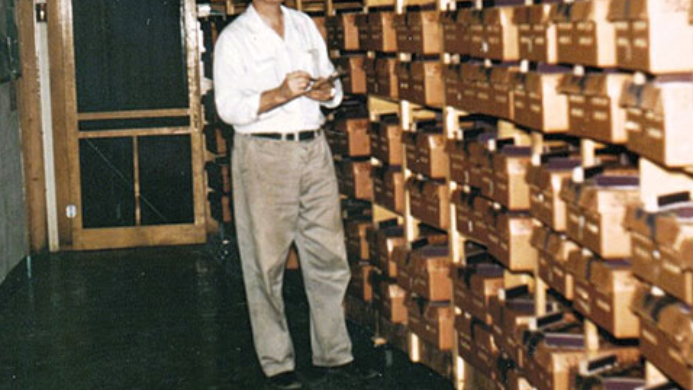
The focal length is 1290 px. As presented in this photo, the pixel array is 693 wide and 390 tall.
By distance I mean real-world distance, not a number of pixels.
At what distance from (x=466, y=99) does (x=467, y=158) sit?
0.68 feet

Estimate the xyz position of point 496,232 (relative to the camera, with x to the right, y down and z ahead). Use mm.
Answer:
(486, 122, 4160)

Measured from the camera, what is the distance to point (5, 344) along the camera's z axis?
6.09 m

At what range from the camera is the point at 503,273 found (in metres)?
4.37

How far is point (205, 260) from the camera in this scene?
8067 millimetres

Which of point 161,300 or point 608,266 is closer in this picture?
point 608,266

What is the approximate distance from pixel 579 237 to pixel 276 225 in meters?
1.81

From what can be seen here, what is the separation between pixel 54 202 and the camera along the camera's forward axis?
870 centimetres

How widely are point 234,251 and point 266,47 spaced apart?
2.69 meters

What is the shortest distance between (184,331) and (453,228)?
1894 mm

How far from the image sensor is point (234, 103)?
192 inches

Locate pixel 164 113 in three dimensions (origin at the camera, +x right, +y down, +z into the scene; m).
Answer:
(-1.23, -0.55, 8.77)

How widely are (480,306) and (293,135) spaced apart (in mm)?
1053

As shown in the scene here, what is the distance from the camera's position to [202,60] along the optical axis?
861 cm

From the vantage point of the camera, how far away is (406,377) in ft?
16.6

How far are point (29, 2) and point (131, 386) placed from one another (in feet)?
12.9

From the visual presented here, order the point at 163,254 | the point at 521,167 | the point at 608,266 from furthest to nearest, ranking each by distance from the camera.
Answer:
1. the point at 163,254
2. the point at 521,167
3. the point at 608,266

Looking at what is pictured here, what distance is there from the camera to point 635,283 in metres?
3.18

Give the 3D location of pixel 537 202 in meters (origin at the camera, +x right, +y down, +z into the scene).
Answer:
(0.56, 0.02, 3.79)

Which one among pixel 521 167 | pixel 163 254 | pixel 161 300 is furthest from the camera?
pixel 163 254

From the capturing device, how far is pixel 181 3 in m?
8.69

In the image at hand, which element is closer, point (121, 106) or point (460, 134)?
point (460, 134)
